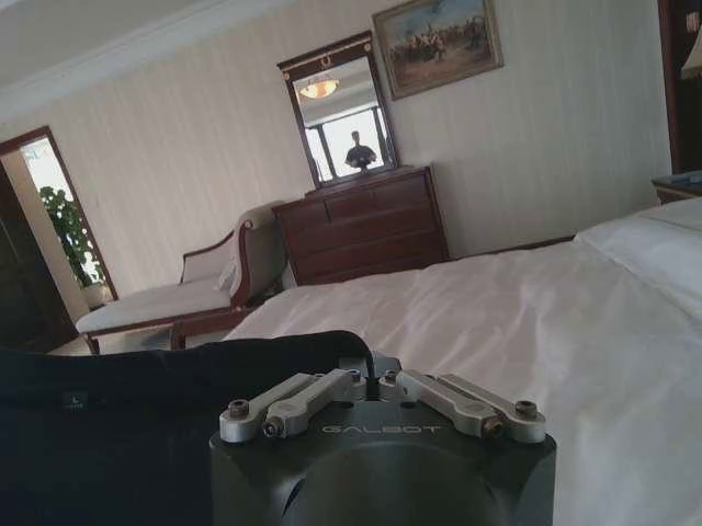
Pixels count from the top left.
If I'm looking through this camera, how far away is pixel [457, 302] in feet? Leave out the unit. 4
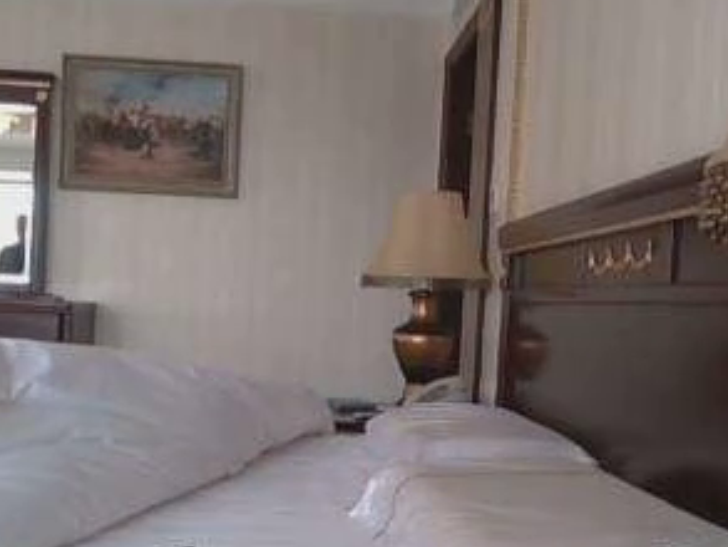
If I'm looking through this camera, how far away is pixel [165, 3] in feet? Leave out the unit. 15
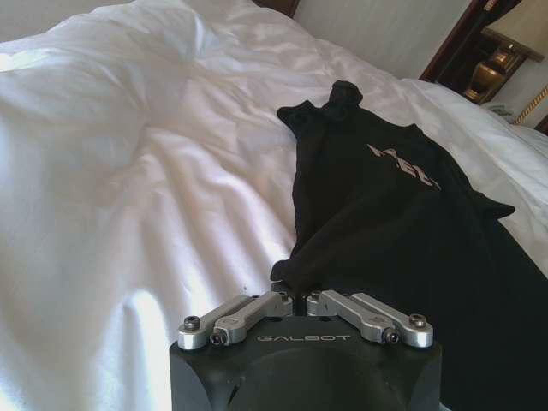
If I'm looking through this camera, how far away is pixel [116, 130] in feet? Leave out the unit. 1
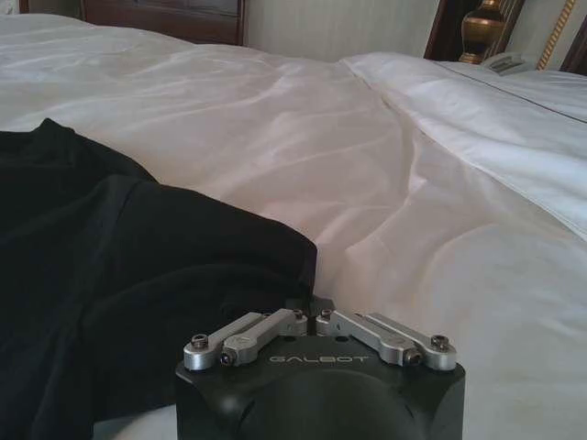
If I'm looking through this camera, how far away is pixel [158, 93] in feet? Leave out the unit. 2
